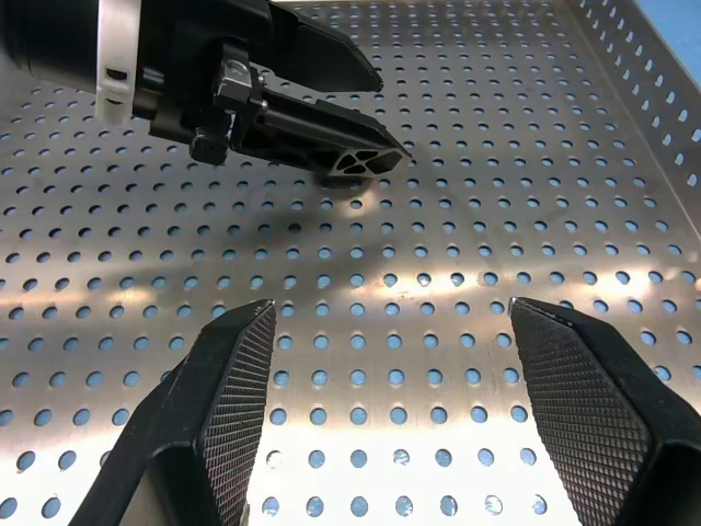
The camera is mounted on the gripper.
**Question:** which one is more distant the point at [69, 406] or the point at [255, 407]
Answer in a sentence.
**Answer:** For the point at [69, 406] versus the point at [255, 407], the deeper object is the point at [69, 406].

**Question:** distance from camera to the point at [648, 86]? A rough figure will do. Answer in a sentence.
**Answer:** In this image, the depth of the point at [648, 86] is roughly 26 cm.

**Question:** Range to the point at [22, 460]? A rough figure will do. Answer in a sentence.
**Answer:** Looking through the camera, the point at [22, 460] is about 16 cm away.

**Question:** Does the point at [119, 388] fall at a range of less than 36 cm from the camera? True or false?
**Answer:** True.

**Question:** Between the point at [648, 86] and the point at [255, 407], what's the distance? A rough figure will do. Answer in a sentence.
**Answer:** A string stretched from the point at [648, 86] to the point at [255, 407] would measure 30 cm.

**Question:** At what distance from the camera does the point at [344, 319] appear? A rough figure will do. Answer in a sentence.
**Answer:** Measured from the camera, the point at [344, 319] is 20 cm away.

**Question:** How far is the point at [119, 388] located from the point at [22, 460]? A rough figure will do. Answer in a sentence.
**Answer:** The direct distance between the point at [119, 388] and the point at [22, 460] works out to 4 cm.

**Question:** Where along the depth axis is the point at [298, 401], counting from the camera? A rough figure will do. Answer in a sentence.
**Answer:** The z-distance from the camera to the point at [298, 401] is 17 cm.

